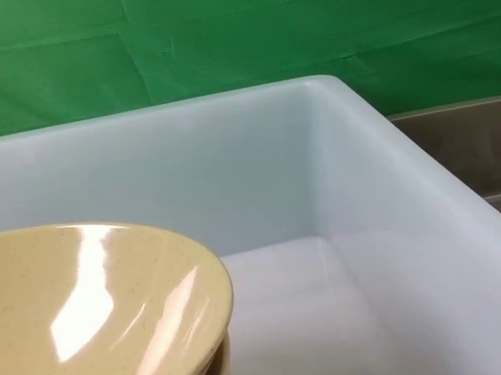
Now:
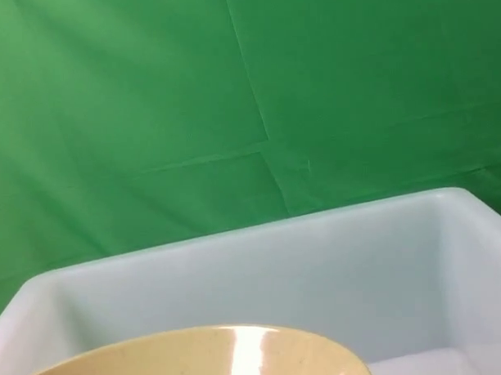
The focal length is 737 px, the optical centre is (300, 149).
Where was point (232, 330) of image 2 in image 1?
[79, 229]
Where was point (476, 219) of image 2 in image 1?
[345, 108]
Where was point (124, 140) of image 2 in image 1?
out of view
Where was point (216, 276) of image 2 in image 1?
[69, 168]
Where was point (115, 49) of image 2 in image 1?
out of view
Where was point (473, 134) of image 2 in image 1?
[345, 19]
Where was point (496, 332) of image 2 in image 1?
[361, 221]
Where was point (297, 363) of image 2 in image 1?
[150, 262]
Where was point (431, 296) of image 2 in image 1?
[298, 185]
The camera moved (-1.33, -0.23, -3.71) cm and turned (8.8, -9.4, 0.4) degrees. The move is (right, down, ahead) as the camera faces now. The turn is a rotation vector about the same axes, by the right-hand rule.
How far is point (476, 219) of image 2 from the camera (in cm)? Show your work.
Same point in image 1: (345, 108)
Lens distortion: small
With the camera's turn undone = (345, 108) rotated by (-8.8, 9.4, -0.4) degrees = (469, 221)
Parallax in x = 469 - 476 = -7 px, too small to triangulate
Depth by eye ≈ 61.1 cm
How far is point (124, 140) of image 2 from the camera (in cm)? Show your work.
Same point in image 1: out of view, so can't triangulate
Depth by eye ≈ 71.4 cm
